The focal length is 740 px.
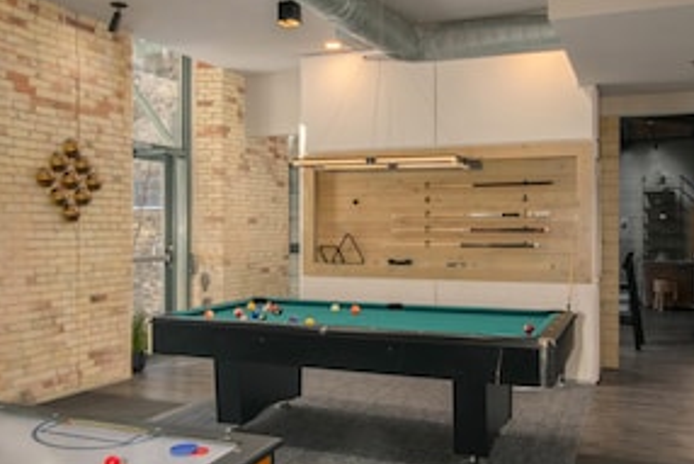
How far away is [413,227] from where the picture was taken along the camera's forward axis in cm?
730

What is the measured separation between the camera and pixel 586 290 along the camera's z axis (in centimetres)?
636

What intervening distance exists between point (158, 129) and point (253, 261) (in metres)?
1.87

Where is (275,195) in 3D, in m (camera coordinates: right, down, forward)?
(-0.89, -0.45, 8.98)

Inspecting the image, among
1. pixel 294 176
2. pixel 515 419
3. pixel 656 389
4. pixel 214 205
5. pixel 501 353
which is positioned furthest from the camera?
pixel 294 176

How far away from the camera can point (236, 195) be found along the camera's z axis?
8263 millimetres

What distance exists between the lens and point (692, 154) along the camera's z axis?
1208 centimetres

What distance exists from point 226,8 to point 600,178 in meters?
3.87

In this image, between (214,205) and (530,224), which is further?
(214,205)

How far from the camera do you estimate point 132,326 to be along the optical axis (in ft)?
22.1

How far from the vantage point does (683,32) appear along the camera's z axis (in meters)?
4.64

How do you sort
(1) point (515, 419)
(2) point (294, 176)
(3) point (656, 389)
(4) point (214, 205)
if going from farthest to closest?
1. (2) point (294, 176)
2. (4) point (214, 205)
3. (3) point (656, 389)
4. (1) point (515, 419)

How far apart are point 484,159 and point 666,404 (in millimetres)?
2515

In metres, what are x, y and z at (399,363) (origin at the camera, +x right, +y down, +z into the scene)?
(0.27, 0.70, 3.97)

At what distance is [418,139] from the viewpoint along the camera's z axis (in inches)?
269

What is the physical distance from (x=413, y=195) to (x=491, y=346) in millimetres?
3669

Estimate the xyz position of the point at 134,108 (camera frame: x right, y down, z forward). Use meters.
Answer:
(-2.16, -1.26, 7.39)

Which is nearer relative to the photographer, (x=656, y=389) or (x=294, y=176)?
(x=656, y=389)

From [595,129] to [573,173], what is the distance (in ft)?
1.59

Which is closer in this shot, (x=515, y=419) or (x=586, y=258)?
(x=515, y=419)

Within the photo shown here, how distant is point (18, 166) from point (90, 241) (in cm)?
94

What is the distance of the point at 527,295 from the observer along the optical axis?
256 inches

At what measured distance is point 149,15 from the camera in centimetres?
607
